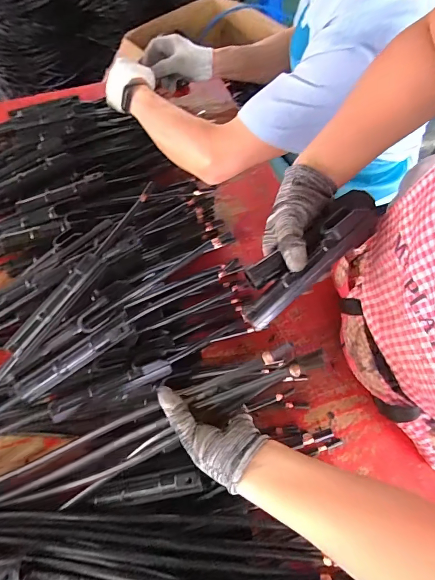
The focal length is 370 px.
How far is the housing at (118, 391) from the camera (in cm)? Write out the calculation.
Endpoints: (50, 419), (172, 368)
Actual span ≈ 16.9 cm
Apparent span = √((172 − 50)² + (419 − 368)²) = 132 px
Depth = focal length × actual span / apparent span = 370 × 16.9 / 132 = 47.4 cm
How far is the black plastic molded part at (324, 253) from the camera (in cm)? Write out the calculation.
Endpoints: (242, 313), (373, 199)
Actual span ≈ 17.3 cm
Apparent span = √((373 − 242)² + (313 − 199)²) = 174 px
Depth = focal length × actual span / apparent span = 370 × 17.3 / 174 = 36.8 cm
